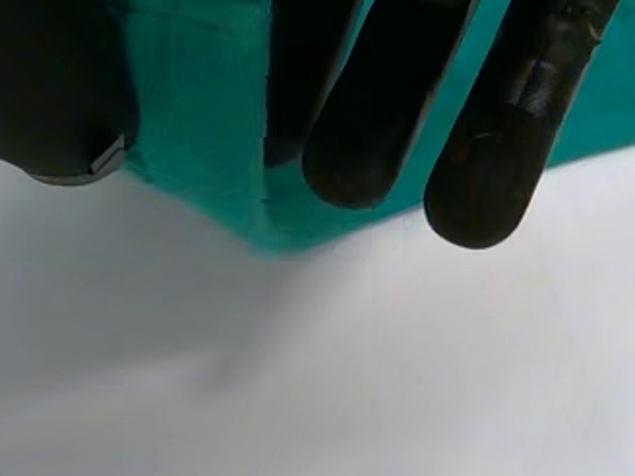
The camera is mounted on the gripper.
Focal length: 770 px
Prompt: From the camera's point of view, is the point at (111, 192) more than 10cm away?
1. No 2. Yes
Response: 2

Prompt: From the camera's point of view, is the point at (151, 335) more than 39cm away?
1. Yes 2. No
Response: 2

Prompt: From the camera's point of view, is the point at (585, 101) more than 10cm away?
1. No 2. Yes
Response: 2

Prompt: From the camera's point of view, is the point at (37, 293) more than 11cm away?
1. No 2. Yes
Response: 2

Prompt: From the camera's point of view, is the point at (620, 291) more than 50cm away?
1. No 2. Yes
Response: 1

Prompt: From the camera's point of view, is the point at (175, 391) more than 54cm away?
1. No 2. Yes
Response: 1

